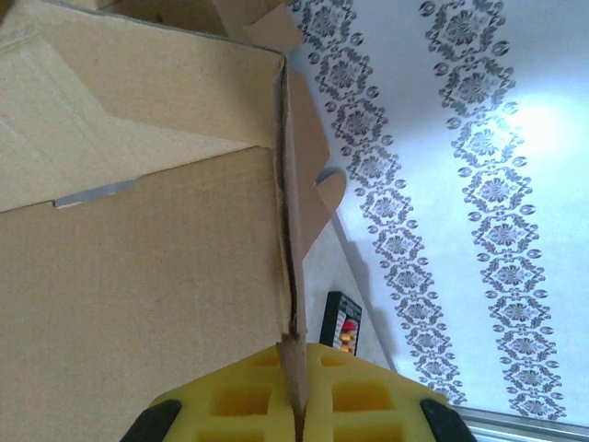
d_depth(point (x=307, y=133), point (x=547, y=117)): 10 centimeters
measured depth of point (x=549, y=316): 46 centimeters
viewer distance to point (x=253, y=400): 7 centimeters
